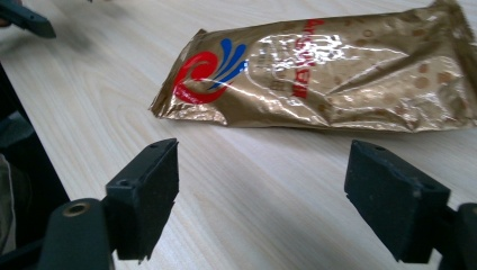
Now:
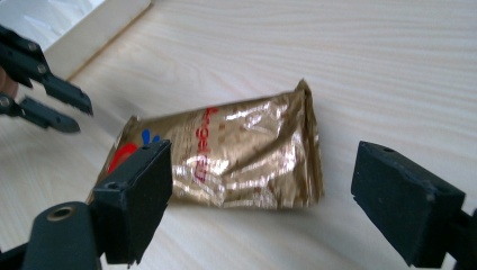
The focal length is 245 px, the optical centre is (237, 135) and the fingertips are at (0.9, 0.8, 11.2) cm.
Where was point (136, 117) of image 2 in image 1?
[206, 30]
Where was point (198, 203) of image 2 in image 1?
[296, 121]
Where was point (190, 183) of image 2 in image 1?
[285, 99]
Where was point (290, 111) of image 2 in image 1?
[428, 28]
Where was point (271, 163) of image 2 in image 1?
[403, 82]
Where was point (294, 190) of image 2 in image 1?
[441, 112]
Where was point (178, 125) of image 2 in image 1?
[270, 35]
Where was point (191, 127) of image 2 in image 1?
[289, 38]
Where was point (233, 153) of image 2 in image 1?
[345, 69]
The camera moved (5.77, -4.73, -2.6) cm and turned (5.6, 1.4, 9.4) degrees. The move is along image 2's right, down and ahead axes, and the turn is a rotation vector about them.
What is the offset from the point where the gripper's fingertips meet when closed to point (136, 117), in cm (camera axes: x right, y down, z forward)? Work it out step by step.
Match in image 1: (206, 30)
Lens distortion: small
Without the rotation = (206, 30) rotated by (-5.6, -1.4, -9.4) degrees = (187, 63)
Parallax in y = 63 - 117 = -54 px
Pixels from centre = 63 - 135 = -72 px
Depth = (focal length * move down - pixels from centre * move ahead) / parallax = (245 * (-4.73) - (-72) * (-2.6)) / (-54) = (-1158.85 - 187.2) / (-54) = -1346.05 / (-54) = 24.9 cm
Right of the camera = (x - centre x) * depth / focal length = (136 - 237) * 24.9 / 245 = -10.3 cm
Down from the camera = (y - centre y) * depth / focal length = (117 - 135) * 24.9 / 245 = -1.8 cm
Offset = (right, down, depth) - fingertips = (-10.3, -1.8, 24.9) - (0.9, 0.8, 11.2) = (-11.2, -2.6, 13.7) cm
Between the fingers? no
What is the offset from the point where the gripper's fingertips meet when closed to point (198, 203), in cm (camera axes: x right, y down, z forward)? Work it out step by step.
Match in image 1: (296, 121)
Lens distortion: small
Without the rotation = (296, 121) rotated by (-5.6, -1.4, -9.4) degrees = (288, 136)
Parallax in x = 288 - 198 = 90 px
Pixels from centre = 288 - 237 = 51 px
Depth = (focal length * move right - pixels from centre * move ahead) / parallax = (245 * 5.77 - 51 * (-2.6)) / 90 = (1413.65 - (-132.6)) / 90 = 1546.25 / 90 = 17.2 cm
Right of the camera = (x - centre x) * depth / focal length = (198 - 237) * 17.2 / 245 = -2.7 cm
Down from the camera = (y - centre y) * depth / focal length = (203 - 135) * 17.2 / 245 = 4.8 cm
Offset = (right, down, depth) - fingertips = (-2.7, 4.8, 17.2) - (0.9, 0.8, 11.2) = (-3.6, 4.0, 6.0) cm
Between the fingers? no
